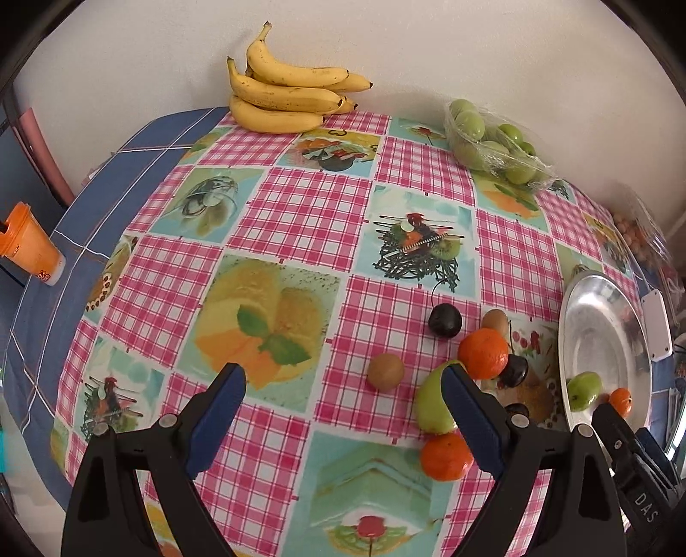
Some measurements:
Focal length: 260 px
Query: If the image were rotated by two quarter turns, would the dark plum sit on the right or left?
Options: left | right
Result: left
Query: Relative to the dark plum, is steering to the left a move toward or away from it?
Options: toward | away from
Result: away from
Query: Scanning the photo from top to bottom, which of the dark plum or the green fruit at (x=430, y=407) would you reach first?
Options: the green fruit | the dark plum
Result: the dark plum
